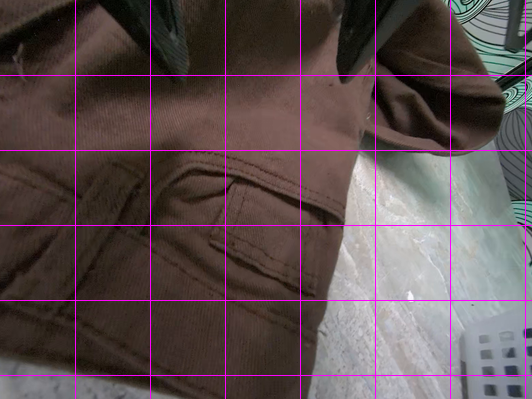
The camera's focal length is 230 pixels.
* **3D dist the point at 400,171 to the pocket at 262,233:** 20 cm
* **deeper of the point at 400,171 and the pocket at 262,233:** the point at 400,171
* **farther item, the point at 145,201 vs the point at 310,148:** the point at 310,148
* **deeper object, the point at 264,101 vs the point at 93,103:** the point at 264,101
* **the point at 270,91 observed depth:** 15 cm
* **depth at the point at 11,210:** 7 cm
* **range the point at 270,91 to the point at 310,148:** 4 cm
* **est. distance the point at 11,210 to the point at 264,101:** 13 cm
